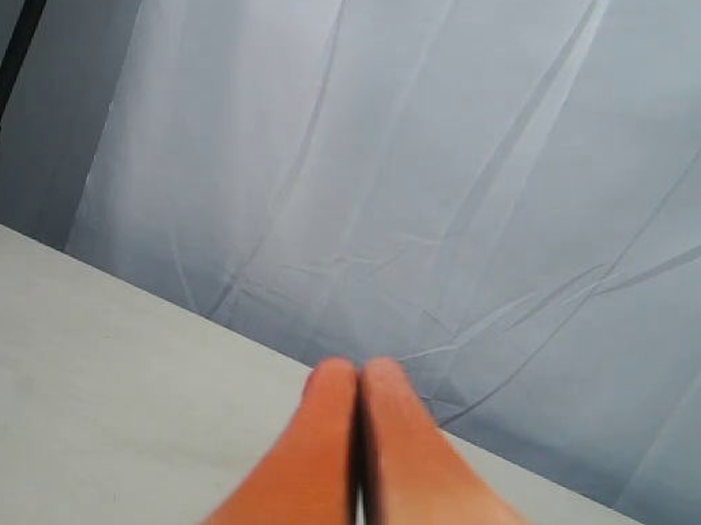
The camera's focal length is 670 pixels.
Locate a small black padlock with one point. I can't find the small black padlock in this picture.
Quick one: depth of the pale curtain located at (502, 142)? Around 68.4 cm.
